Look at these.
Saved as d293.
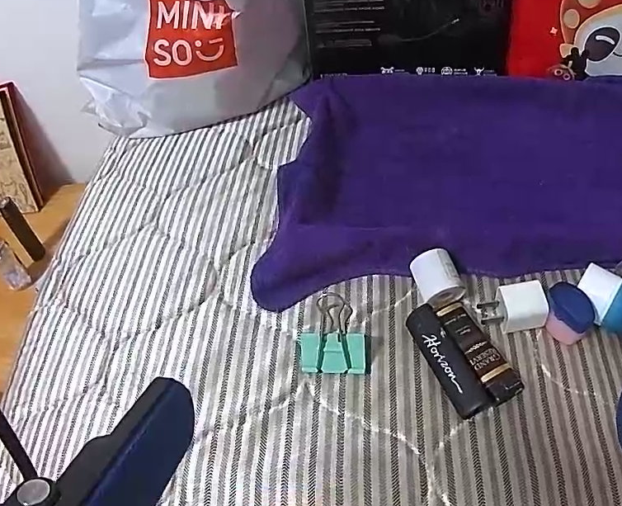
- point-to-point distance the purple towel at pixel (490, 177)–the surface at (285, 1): 26.1cm.
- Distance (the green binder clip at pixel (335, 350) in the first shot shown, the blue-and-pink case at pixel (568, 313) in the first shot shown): 14.9cm.
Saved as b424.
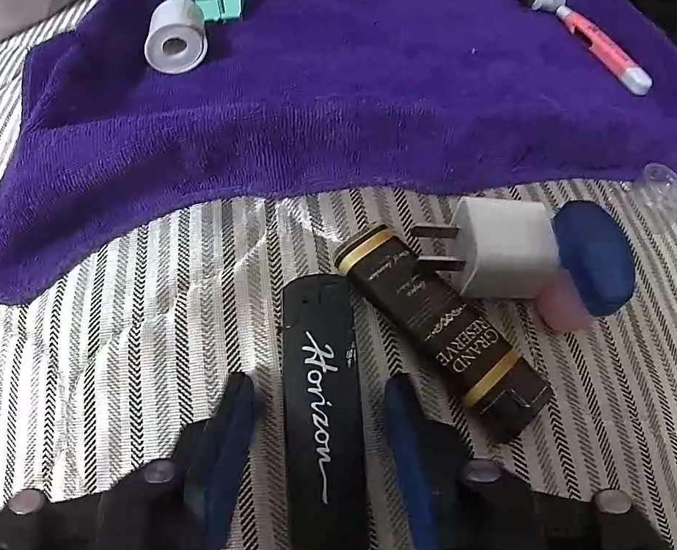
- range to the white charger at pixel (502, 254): 12.3cm.
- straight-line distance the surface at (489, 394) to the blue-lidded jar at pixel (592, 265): 4.7cm.
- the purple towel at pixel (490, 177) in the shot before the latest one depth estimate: 40.3cm.
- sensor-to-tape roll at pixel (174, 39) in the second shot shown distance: 18.1cm.
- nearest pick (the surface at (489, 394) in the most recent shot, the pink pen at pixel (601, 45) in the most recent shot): The surface at (489, 394) in the most recent shot.
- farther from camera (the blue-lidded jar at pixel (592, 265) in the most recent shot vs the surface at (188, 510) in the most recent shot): The blue-lidded jar at pixel (592, 265) in the most recent shot.
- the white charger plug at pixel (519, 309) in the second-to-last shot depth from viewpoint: 29.6cm.
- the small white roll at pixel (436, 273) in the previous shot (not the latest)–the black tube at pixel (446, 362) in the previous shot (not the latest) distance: 6.0cm.
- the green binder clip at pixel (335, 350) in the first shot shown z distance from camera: 32.2cm.
